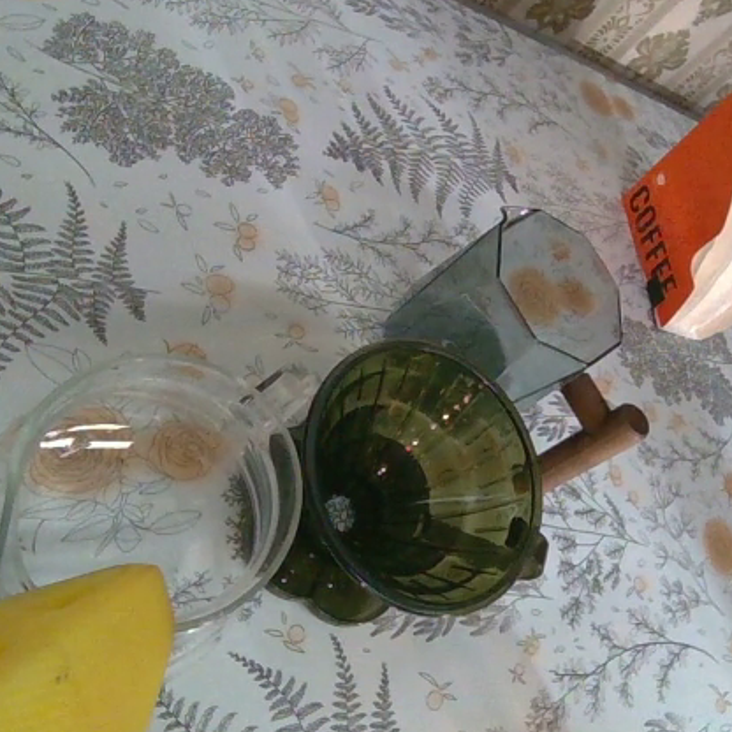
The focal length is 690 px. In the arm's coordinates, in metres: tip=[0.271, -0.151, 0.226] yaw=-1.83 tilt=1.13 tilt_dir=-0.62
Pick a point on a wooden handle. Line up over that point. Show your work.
Wooden handle: at (609, 431)
Going straight down, the gripper lands at: (119, 695)
Gap right in the image ≈ 0.173 m
Gap up in the image ≈ 0.114 m
Image right, in the arm's axes = (cos(yaw), sin(yaw)) = (cos(-1.83), sin(-1.83)) = (-0.256, -0.967)
Image up, in the arm's axes = (-sin(yaw), cos(yaw)) = (0.967, -0.256)
Move = gap right × image right + gap up × image up = 0.173 × (-0.256, -0.967) + 0.114 × (0.967, -0.256) = (0.066, -0.196) m
Goal = tip + move = (0.271, -0.151) + (0.066, -0.196) = (0.337, -0.347) m
Distance to move = √(0.066² + (-0.196)²) = 0.207 m
Already lined up (within 0.02 m)? 0.207 ≥ 0.02, so no
